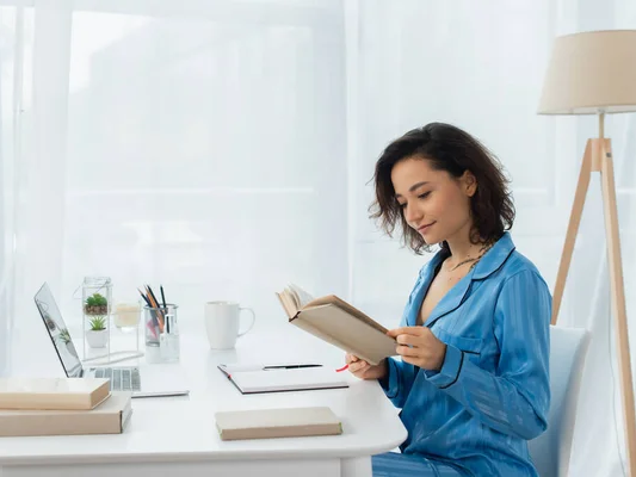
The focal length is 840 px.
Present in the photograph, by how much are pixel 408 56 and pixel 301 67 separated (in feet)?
1.30

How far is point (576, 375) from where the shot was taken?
5.43 ft

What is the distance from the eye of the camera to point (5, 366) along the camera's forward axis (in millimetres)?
2646

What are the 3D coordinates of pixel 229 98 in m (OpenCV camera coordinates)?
(-0.30, -0.48, 2.87)

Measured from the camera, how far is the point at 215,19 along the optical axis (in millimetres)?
2857

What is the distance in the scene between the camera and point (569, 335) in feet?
5.61

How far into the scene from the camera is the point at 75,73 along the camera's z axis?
9.01 feet

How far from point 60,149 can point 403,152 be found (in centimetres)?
143

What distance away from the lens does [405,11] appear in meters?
2.98

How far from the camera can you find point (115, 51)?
278 centimetres

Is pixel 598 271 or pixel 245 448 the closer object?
pixel 245 448

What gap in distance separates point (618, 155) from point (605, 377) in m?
0.82

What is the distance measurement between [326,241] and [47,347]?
1004 mm

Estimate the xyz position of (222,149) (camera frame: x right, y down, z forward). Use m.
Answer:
(-0.33, -0.31, 2.88)

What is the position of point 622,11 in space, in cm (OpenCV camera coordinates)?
(113, -84, 311)

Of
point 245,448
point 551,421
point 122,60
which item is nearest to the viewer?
point 245,448

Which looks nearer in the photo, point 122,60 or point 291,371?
point 291,371

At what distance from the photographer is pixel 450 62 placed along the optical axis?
3046 mm

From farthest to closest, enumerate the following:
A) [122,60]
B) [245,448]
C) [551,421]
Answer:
[122,60] → [551,421] → [245,448]

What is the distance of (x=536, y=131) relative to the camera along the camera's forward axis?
3.17 meters

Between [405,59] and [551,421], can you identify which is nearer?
[551,421]

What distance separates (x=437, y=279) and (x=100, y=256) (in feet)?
4.66

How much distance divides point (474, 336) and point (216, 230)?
1531 mm
